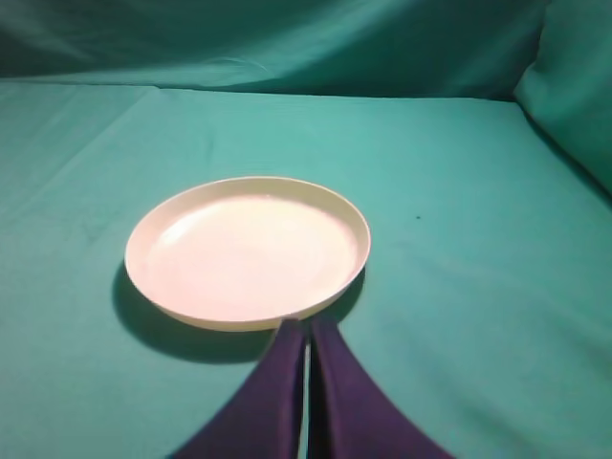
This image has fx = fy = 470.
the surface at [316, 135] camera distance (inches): 22.9
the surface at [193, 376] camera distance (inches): 11.3
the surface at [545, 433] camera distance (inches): 10.1
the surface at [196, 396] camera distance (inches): 10.9
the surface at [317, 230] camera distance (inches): 16.0
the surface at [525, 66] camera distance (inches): 25.9
